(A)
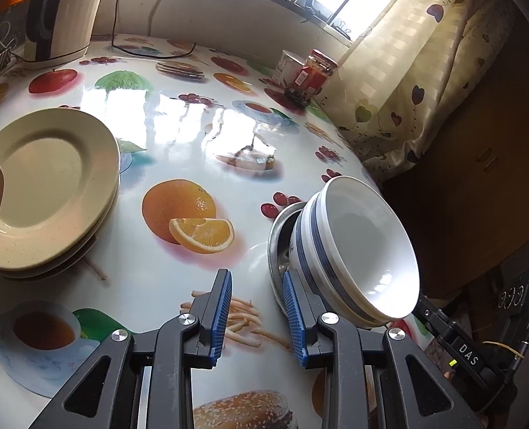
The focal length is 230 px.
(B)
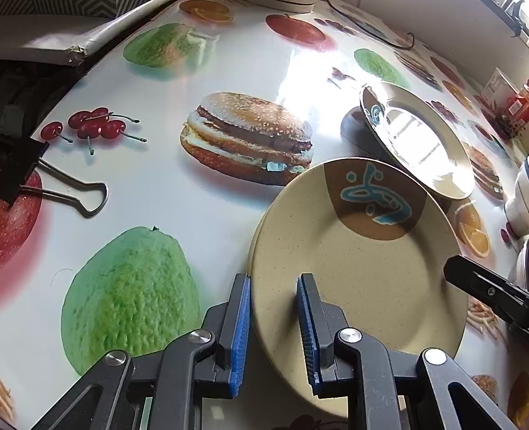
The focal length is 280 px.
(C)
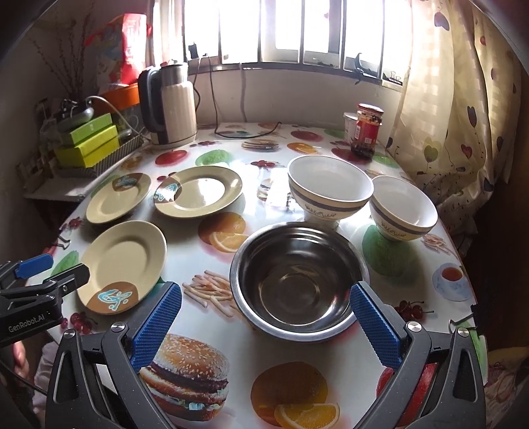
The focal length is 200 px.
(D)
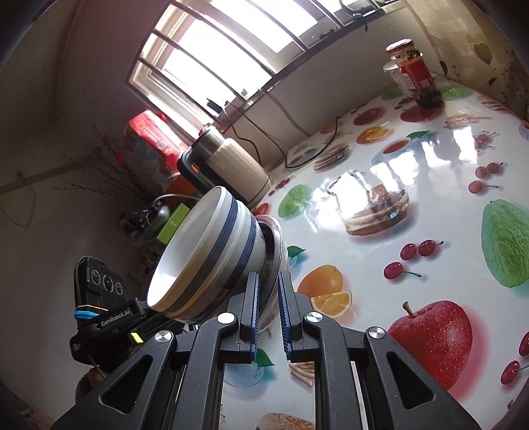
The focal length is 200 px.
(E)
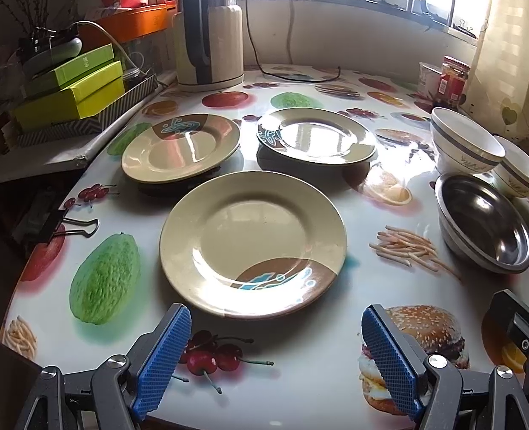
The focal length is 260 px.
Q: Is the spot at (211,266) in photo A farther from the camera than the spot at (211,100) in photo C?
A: No
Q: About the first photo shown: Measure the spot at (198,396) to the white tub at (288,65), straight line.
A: Around 591 mm
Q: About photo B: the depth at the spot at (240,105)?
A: Around 207 mm
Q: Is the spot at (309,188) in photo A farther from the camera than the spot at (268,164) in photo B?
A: Yes
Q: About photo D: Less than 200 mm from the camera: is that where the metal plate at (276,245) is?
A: Yes
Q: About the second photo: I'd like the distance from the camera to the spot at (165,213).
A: Around 152 mm
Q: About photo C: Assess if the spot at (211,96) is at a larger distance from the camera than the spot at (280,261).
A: Yes
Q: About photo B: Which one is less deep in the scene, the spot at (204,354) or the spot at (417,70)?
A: The spot at (204,354)
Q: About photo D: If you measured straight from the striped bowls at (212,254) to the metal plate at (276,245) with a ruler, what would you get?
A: Around 49 mm
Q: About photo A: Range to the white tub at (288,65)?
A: Around 447 mm
